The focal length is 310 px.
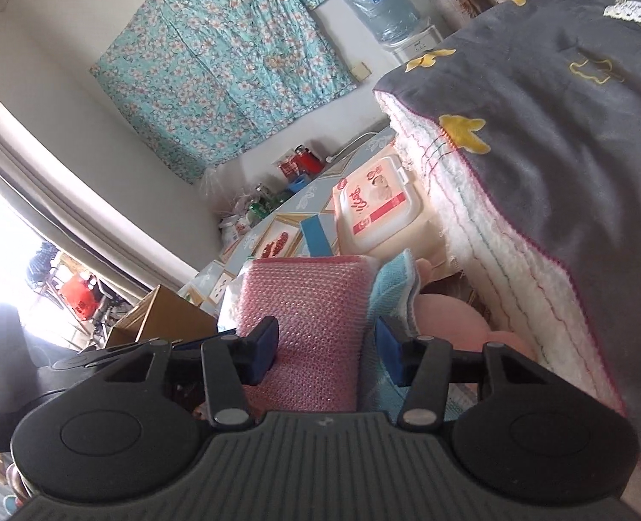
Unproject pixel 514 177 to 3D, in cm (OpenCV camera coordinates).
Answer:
(13.4, -5.6, 18.7)

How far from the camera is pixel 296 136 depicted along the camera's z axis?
6.007 feet

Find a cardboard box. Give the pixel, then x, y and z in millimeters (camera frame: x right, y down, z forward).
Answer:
(163, 317), at (-240, 89, 447)

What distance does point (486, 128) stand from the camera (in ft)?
0.747

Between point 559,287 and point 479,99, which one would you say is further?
point 479,99

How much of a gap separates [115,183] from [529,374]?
1.993 m

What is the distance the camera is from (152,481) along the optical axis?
37 millimetres

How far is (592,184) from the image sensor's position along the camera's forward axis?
0.500ft

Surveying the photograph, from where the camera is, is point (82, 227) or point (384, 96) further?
point (82, 227)

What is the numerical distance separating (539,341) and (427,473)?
0.131 meters

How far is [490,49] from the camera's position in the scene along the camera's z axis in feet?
1.040

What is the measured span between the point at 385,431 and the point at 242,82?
6.285 feet

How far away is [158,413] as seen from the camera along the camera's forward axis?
0.054 meters

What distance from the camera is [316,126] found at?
1783 millimetres

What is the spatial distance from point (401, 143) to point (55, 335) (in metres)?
3.071

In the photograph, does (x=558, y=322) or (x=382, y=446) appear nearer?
(x=382, y=446)

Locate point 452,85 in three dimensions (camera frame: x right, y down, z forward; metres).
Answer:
(0.148, -0.195, 0.301)

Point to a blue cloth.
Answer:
[392, 287]

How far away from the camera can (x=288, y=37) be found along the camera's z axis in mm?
1410
